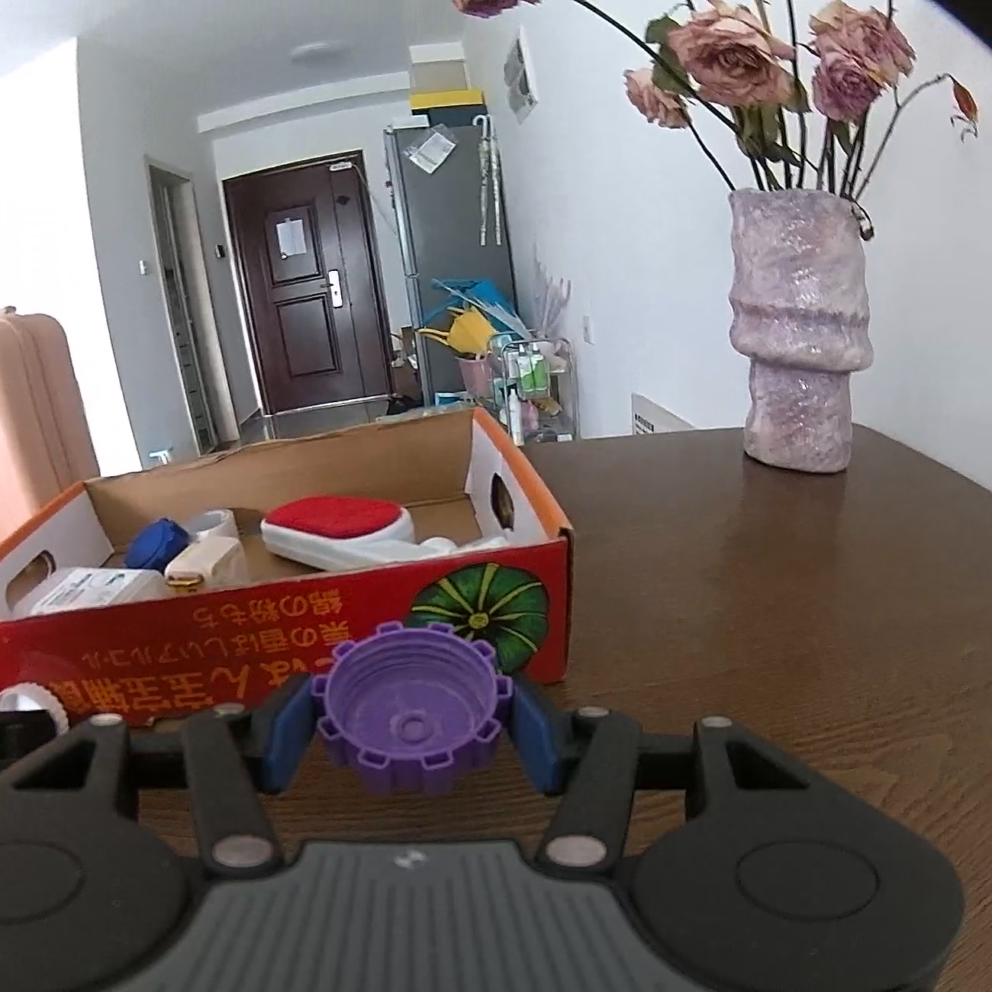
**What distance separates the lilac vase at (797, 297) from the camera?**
34.0 centimeters

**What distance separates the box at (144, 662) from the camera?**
22.2 centimeters

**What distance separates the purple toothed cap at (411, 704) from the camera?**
14.1 centimeters

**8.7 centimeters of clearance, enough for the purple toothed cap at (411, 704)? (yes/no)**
Yes

